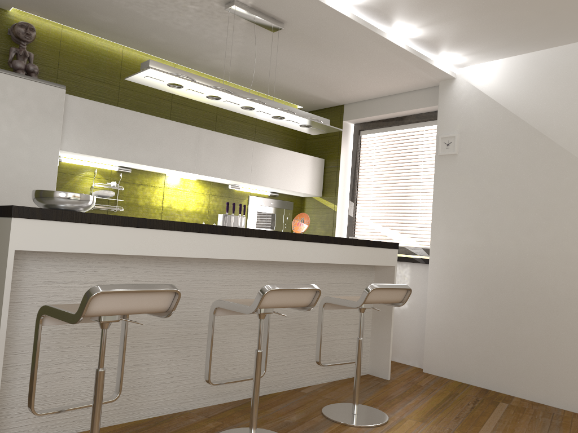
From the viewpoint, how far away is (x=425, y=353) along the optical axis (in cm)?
449

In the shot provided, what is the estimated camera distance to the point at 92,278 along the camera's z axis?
2640 mm

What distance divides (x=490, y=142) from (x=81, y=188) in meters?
3.47

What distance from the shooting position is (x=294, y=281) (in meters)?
3.66

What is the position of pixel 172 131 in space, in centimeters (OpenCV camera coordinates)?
(-102, -75, 440)

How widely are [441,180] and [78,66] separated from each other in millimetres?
3288

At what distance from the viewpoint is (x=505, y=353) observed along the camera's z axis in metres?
3.99

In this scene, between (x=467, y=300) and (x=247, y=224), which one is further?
(x=247, y=224)

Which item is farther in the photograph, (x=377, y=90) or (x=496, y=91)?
(x=377, y=90)

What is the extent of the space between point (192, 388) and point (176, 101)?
2807 mm

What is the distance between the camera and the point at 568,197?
3.76 m

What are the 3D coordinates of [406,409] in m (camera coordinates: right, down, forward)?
(0.80, 1.31, 3.38)

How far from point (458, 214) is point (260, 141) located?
227cm

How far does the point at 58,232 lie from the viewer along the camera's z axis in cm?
232

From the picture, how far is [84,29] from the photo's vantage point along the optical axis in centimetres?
404

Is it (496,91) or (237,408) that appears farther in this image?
(496,91)

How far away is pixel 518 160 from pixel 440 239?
936 mm

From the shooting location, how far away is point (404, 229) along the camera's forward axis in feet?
16.8

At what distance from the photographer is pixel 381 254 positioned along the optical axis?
4.04 m

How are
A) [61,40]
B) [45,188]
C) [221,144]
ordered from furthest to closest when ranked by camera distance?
1. [221,144]
2. [61,40]
3. [45,188]

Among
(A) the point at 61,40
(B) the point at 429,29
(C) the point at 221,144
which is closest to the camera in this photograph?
(B) the point at 429,29

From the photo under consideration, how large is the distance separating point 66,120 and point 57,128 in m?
0.19

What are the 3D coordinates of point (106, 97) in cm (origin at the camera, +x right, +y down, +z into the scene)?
(-158, -103, 433)
